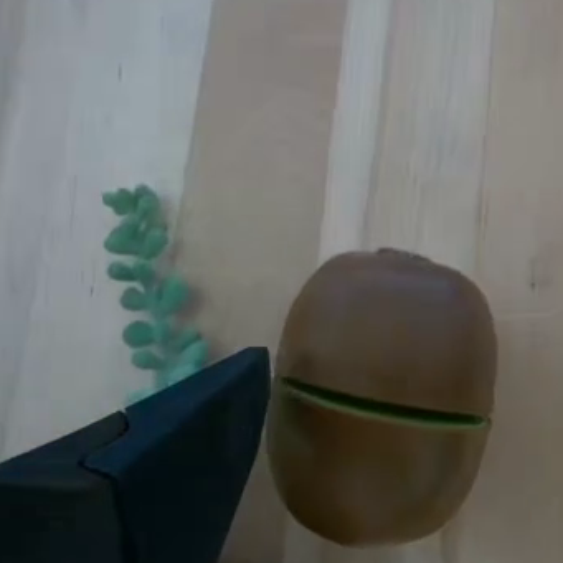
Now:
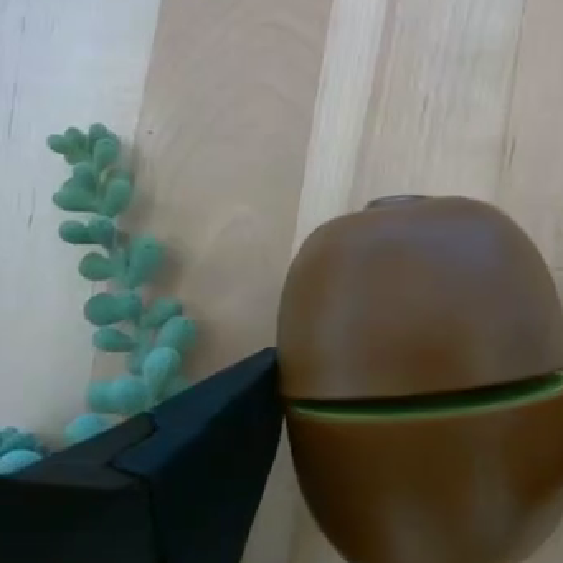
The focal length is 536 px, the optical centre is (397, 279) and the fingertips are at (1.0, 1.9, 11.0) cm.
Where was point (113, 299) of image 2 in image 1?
[146, 327]
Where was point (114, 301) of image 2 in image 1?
[147, 328]
